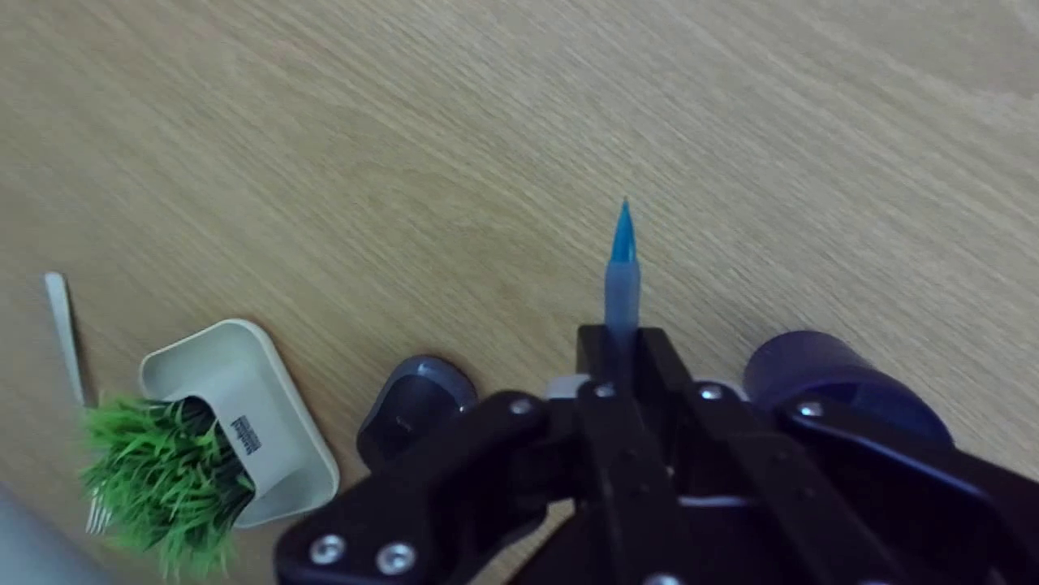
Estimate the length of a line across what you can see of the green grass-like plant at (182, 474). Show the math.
Physical span ≈ 8.2 cm
Endpoints: (112, 514), (230, 448)
Span in the image = sqrt((230 - 112)^2 + (514 - 448)^2) = 135 px
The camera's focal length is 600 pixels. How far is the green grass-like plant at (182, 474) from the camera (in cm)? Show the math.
Depth = focal length * physical span / span in the image = 600 * 8.2 / 135 = 36.4 cm
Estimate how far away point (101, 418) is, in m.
0.355
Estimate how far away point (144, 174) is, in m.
0.375
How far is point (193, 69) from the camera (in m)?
0.344
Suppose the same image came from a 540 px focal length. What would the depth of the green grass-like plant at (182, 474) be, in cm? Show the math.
Depth = focal length * physical span / span in the image = 540 * 8.2 / 135 = 32.8 cm
